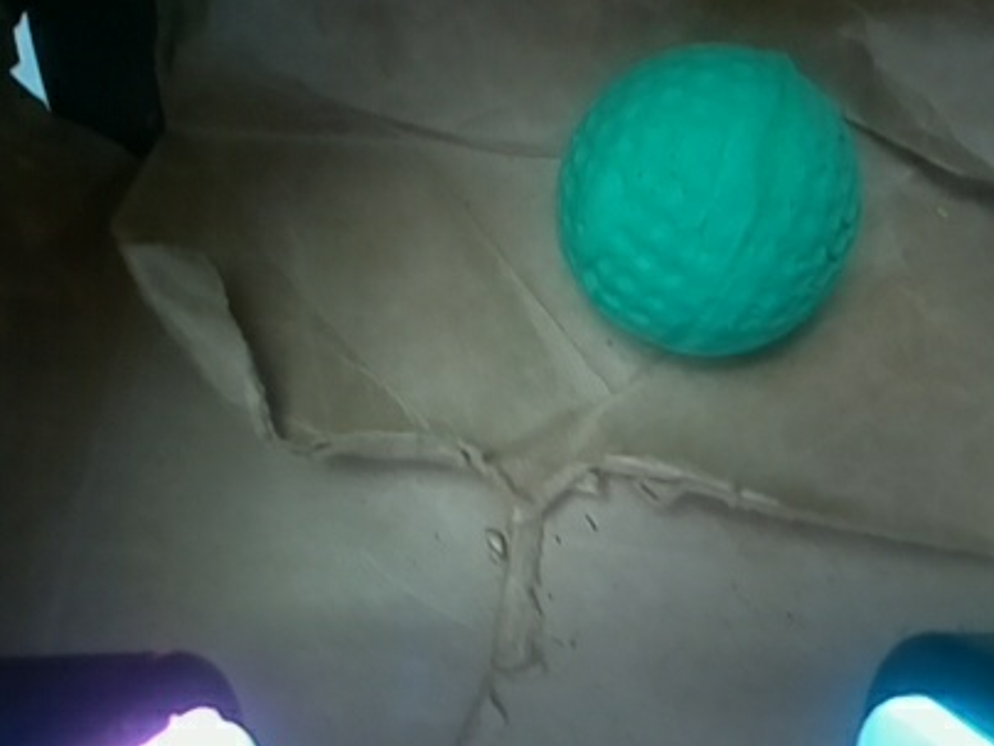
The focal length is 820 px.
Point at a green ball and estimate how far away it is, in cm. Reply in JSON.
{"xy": [707, 198], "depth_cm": 9.5}
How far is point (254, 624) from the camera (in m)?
0.12
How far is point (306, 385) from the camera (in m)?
0.12
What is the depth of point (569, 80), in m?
0.13
